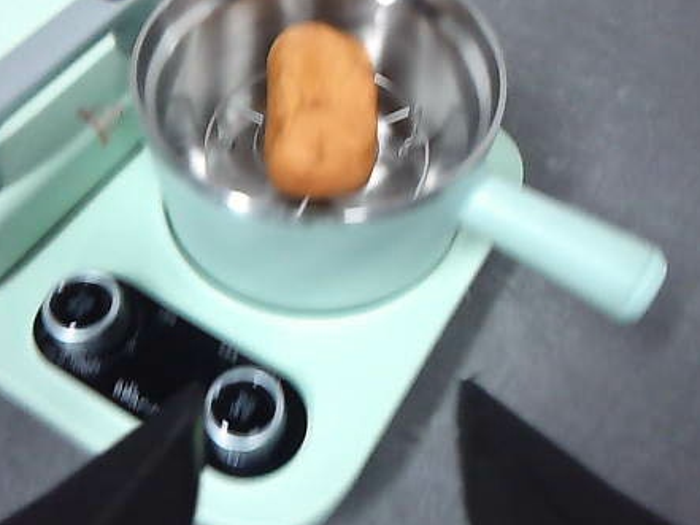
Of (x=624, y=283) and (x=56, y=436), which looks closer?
(x=624, y=283)

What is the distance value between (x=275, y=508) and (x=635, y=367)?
215mm

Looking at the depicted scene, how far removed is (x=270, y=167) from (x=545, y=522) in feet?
0.764

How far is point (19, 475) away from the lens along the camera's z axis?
1.126 feet

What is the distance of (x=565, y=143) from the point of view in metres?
0.471

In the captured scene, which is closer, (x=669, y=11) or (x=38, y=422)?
(x=38, y=422)

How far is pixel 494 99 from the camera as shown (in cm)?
29.6

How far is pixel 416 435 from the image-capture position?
367 mm

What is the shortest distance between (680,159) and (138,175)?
0.340 meters

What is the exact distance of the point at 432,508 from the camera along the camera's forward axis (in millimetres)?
350

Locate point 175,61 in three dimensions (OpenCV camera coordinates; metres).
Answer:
(-0.078, -0.090, 0.315)

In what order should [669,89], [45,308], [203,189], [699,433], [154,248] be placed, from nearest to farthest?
1. [203,189]
2. [45,308]
3. [154,248]
4. [699,433]
5. [669,89]

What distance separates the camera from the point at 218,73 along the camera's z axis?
0.337 metres

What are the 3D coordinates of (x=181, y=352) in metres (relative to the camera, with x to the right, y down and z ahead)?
(-0.075, 0.040, 0.319)

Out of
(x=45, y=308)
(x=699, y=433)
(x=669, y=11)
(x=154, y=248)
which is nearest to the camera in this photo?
(x=45, y=308)

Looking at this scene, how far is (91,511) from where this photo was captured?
0.082m

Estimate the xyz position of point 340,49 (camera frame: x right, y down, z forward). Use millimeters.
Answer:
(-4, -92, 307)

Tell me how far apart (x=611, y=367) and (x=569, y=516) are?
0.335 meters

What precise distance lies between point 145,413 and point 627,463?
237 mm

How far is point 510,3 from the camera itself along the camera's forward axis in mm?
537

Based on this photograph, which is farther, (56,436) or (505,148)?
(505,148)

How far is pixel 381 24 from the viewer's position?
1.124 ft

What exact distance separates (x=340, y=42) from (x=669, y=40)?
0.327 metres
